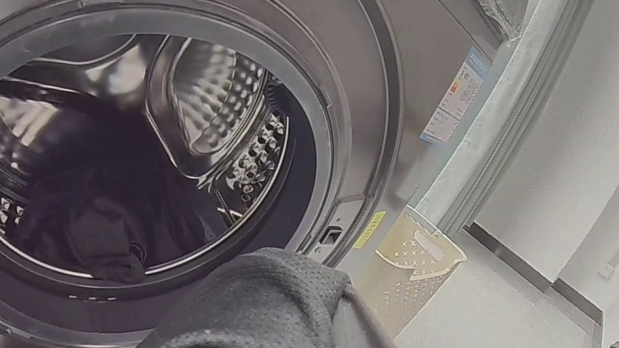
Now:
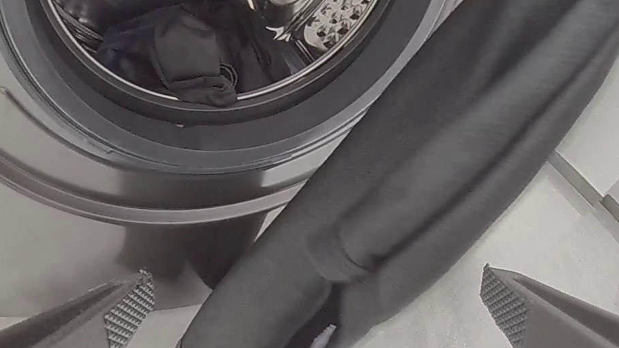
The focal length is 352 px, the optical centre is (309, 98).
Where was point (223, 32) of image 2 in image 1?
[136, 203]
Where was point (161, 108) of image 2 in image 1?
[73, 287]
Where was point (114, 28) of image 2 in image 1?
[41, 185]
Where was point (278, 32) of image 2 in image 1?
[201, 179]
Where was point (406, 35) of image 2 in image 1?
[289, 229]
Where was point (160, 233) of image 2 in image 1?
out of view
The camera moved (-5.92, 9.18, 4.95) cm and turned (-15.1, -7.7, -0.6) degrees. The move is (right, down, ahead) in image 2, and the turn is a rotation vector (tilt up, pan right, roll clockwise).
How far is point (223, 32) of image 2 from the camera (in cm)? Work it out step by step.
Match in image 1: (136, 203)
Lens distortion: too large to triangulate
Estimated depth: about 40.8 cm
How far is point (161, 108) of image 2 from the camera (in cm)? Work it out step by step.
Match in image 1: (73, 287)
Lens distortion: too large to triangulate
Estimated depth: about 30.2 cm
